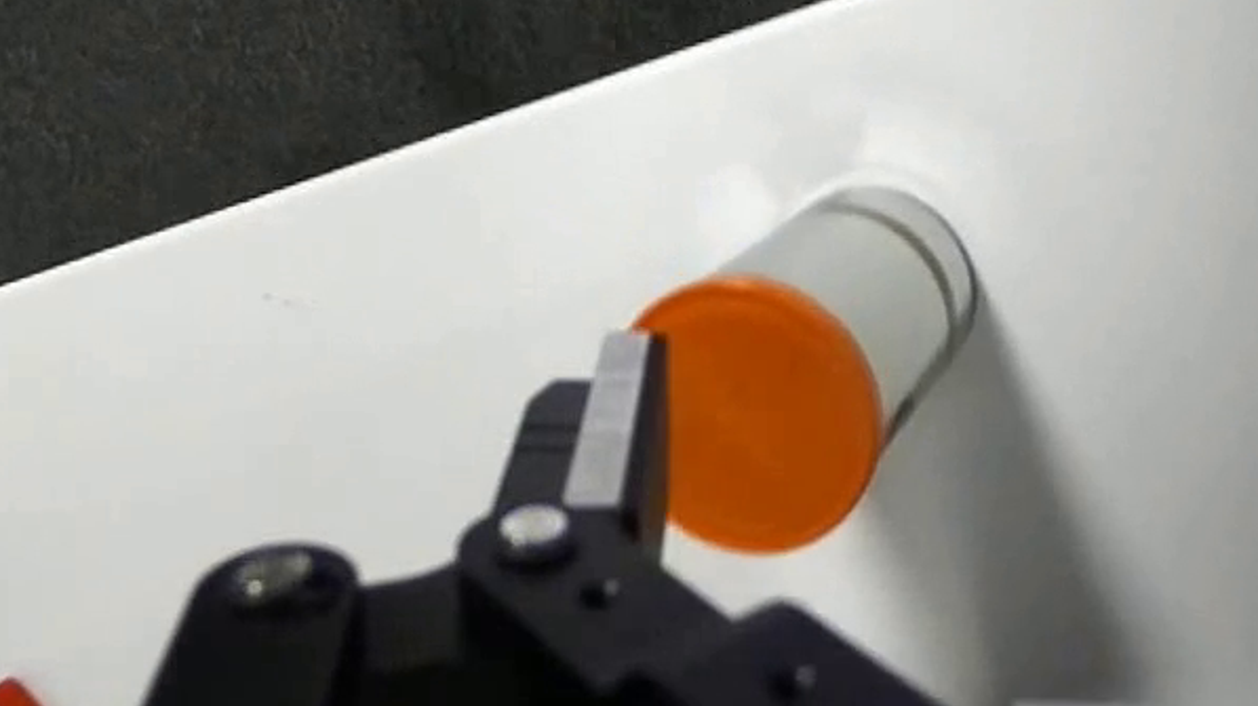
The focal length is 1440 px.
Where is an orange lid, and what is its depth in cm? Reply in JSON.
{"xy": [774, 399], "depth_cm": 37.9}
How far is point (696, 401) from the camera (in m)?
0.387
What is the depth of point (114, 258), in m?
0.634
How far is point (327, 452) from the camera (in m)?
0.613
